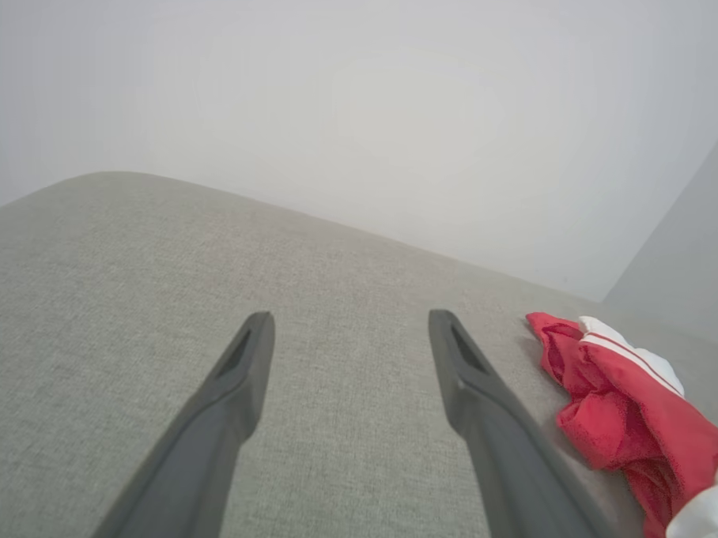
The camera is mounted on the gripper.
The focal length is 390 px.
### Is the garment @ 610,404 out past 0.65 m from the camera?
no

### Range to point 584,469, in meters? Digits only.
0.261

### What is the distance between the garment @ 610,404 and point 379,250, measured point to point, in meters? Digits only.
0.268

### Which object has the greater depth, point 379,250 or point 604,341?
point 379,250

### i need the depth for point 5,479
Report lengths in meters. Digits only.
0.170

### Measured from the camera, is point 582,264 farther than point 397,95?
yes

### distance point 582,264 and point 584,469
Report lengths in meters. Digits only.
0.594

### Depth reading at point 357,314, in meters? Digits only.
0.329

